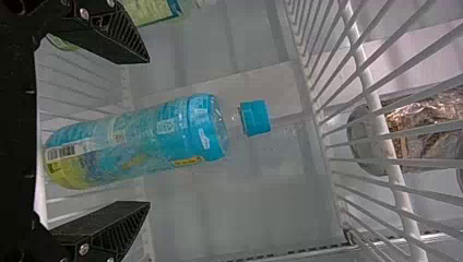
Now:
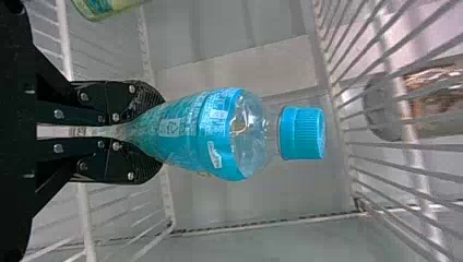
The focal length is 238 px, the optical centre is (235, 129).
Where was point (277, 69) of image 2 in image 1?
[261, 95]
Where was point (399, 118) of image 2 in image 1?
[385, 156]
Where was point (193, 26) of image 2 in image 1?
[176, 52]
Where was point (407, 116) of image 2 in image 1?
[393, 154]
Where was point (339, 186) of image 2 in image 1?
[327, 216]
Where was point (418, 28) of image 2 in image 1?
[402, 67]
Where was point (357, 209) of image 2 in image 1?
[348, 241]
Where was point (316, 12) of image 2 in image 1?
[298, 41]
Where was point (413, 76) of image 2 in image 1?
[396, 110]
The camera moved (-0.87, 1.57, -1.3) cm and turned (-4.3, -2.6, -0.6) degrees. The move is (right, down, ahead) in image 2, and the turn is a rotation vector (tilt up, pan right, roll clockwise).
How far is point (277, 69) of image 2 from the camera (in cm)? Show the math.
Same point in image 1: (261, 95)
Lens distortion: small
Corrected for the turn = (261, 95) rotated by (4.3, 2.6, 0.6) degrees = (273, 77)
Disparity in y = 77 − 69 = 8 px, too small to triangulate
Depth by eye ≈ 37.7 cm
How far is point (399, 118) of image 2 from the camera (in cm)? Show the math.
Same point in image 1: (385, 156)
Lens distortion: small
Corrected for the turn = (385, 156) rotated by (4.3, 2.6, 0.6) degrees = (399, 140)
Disparity in y = 140 − 118 = 22 px
Pixels from centre = 140 − 129 = 11 px
Depth = (focal length × move down − pixels from centre × move ahead) ÷ disparity = (238 × 1.57 − 11 × (-1.3)) ÷ 22 = (373.66 − (-14.3)) ÷ 22 = 387.96 ÷ 22 = 17.6 cm
